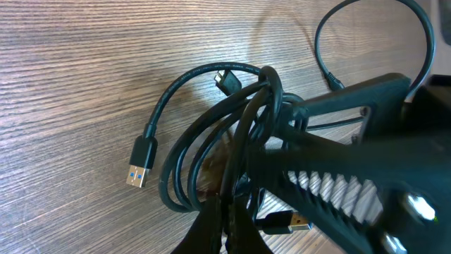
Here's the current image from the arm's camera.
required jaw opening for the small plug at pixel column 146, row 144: 1.6 centimetres.
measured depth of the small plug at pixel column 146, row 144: 15.5 centimetres.
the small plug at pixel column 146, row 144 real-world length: 3.4 centimetres.
